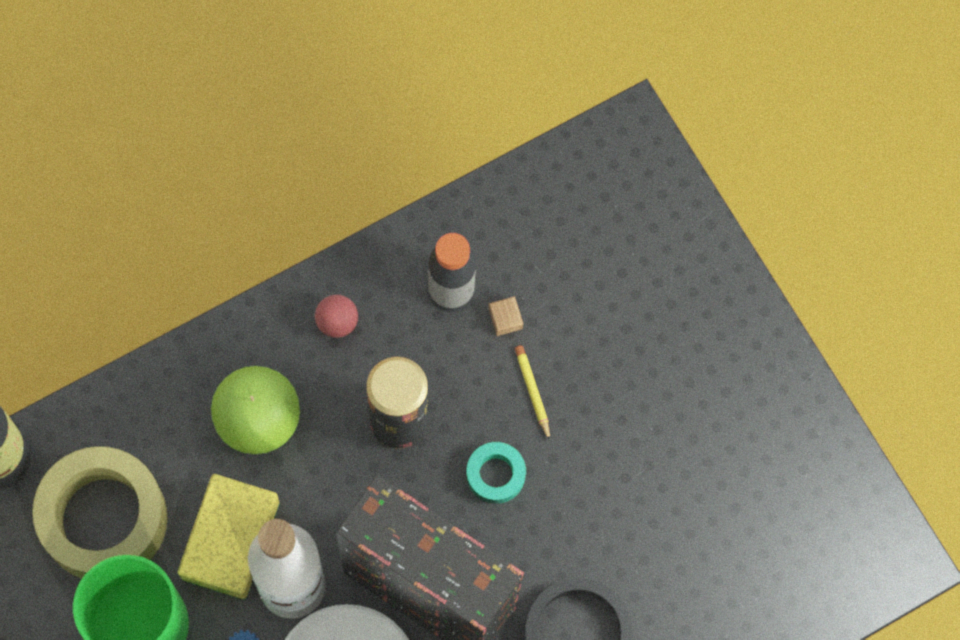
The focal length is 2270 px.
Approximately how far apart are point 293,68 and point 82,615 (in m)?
1.105

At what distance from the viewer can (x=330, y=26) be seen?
9.619ft

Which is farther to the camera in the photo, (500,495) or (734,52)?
(734,52)

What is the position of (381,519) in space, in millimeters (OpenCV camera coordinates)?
(-82, 166, 1889)

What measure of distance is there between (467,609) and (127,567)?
0.330 meters

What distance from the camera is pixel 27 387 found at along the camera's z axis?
9.142 feet

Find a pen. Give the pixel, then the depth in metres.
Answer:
[532,389], 2.118 metres

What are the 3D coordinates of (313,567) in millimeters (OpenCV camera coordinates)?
(-142, 210, 1929)

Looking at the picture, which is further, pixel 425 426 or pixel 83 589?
pixel 425 426

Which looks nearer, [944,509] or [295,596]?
[295,596]

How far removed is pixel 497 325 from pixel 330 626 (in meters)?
0.320

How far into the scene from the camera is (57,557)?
2023mm

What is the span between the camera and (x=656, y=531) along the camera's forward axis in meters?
2.091

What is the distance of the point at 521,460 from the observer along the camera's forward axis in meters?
2.087

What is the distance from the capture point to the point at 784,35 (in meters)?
2.943

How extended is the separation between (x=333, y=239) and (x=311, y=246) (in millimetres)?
29

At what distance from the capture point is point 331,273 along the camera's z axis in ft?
7.068

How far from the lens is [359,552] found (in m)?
1.904
